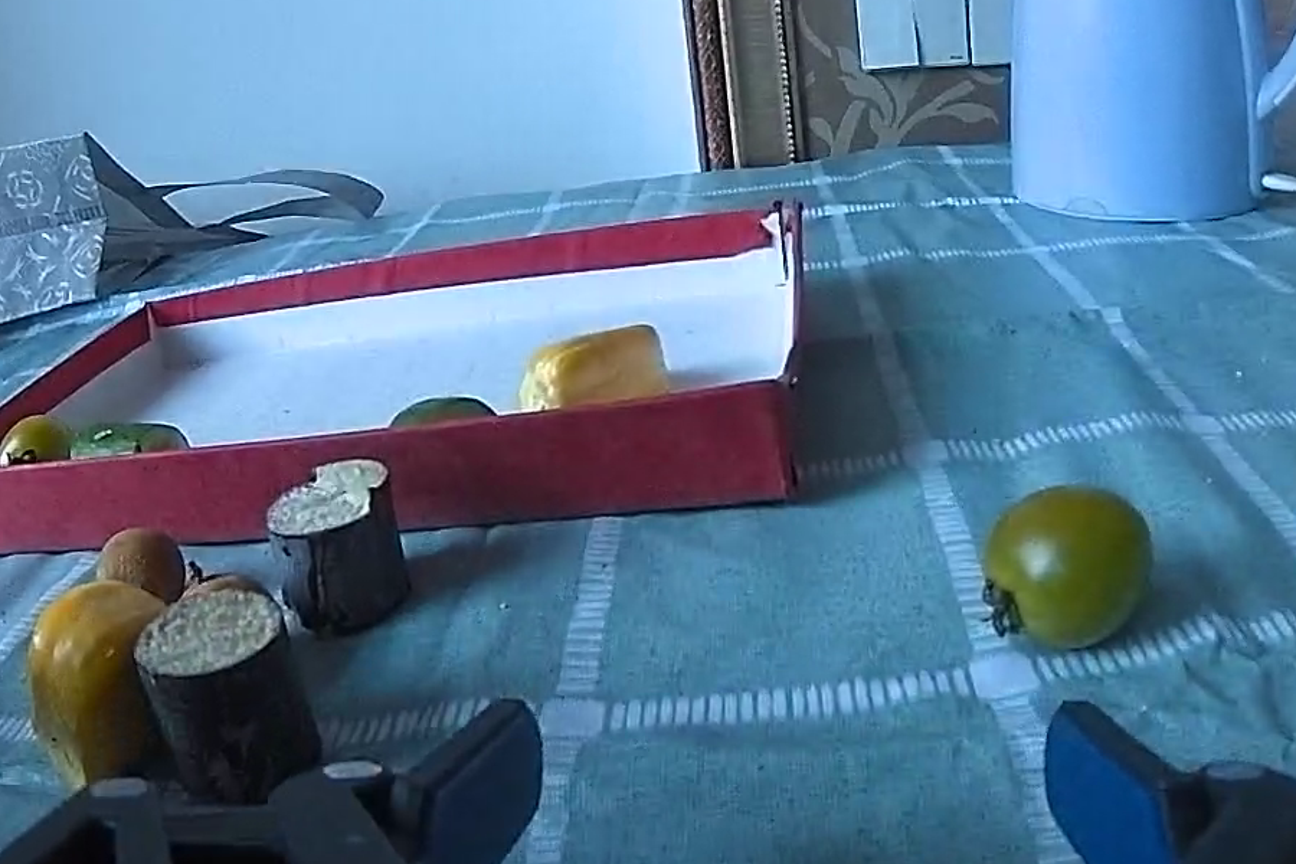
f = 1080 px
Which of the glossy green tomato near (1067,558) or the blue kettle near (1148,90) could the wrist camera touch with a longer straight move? the blue kettle
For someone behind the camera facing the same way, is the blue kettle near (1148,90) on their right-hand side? yes
